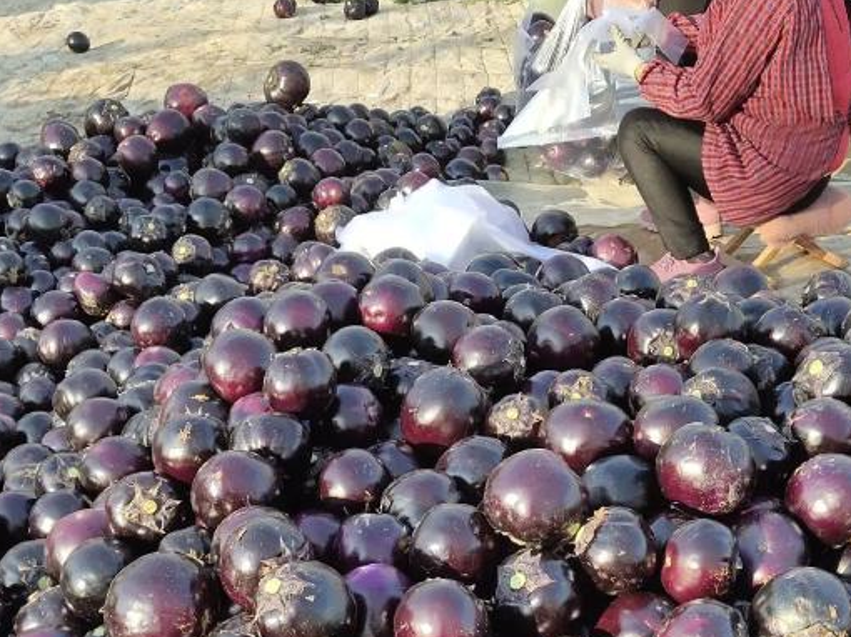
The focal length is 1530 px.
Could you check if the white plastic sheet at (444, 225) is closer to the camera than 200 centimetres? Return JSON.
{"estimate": false}
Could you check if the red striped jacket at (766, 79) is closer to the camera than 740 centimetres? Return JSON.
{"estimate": true}
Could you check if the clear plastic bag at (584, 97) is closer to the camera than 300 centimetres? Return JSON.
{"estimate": false}
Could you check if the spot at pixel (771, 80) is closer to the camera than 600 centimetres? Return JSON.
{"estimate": true}
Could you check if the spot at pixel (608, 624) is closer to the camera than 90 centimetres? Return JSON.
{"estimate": false}
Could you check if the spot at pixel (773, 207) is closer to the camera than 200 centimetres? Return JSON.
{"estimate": false}
